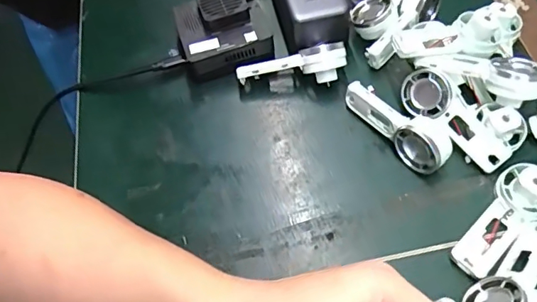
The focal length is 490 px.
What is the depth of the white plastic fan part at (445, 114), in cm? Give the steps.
Endpoints: (408, 74), (500, 166)
Actual span ≈ 10.1 cm
Span in pixels = √((500 - 408)² + (166 - 74)²) = 130 px
Depth = focal length × actual span / span in pixels = 490 × 10.1 / 130 = 38.1 cm
